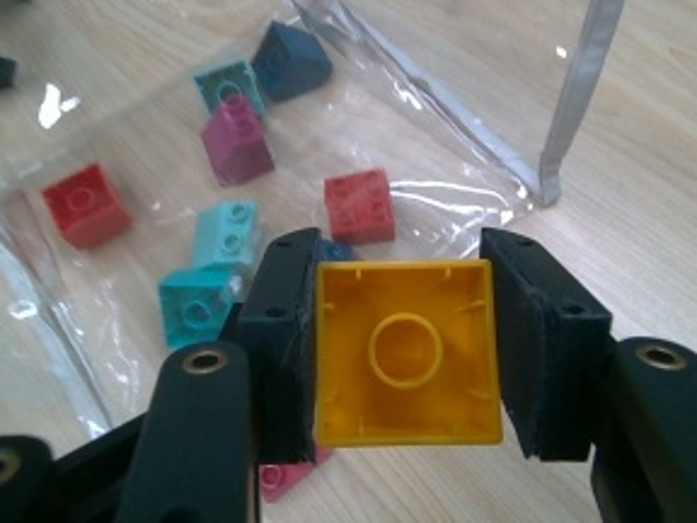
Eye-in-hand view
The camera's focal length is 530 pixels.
Starting at the camera, which would the arm touch after the shorter straight move, the orange block @ 407,359 or the blue brick @ 294,69?
Answer: The orange block.
Starting at the blue brick @ 294,69 in the picture, which direction, right or left, leads horizontally to the orange block @ 407,359?
Answer: Right.
From the camera's angle, does the orange block @ 407,359 head right if it's pushed at the blue brick @ 294,69?
Answer: No.
Does reaching the orange block @ 407,359 with the camera take a longer move than reaching the blue brick @ 294,69?
Answer: No.
